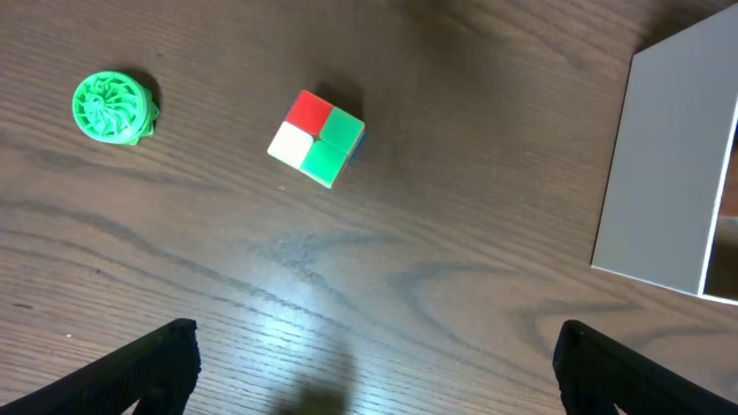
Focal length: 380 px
**What depth does the camera see the spot at 337,74 at?
(1) 53.1 centimeters
(2) 17.1 centimeters
(3) 9.7 centimeters
(4) 30.1 centimeters**
4

**what is distance of the spot at 713,273 to the camera
(1) 21.2 centimeters
(2) 32.0 centimeters**
2

**How far does the camera sit from the spot at 185,363?
(1) 13.0 centimeters
(2) 9.0 centimeters
(3) 4.3 centimeters
(4) 6.2 centimeters**
2

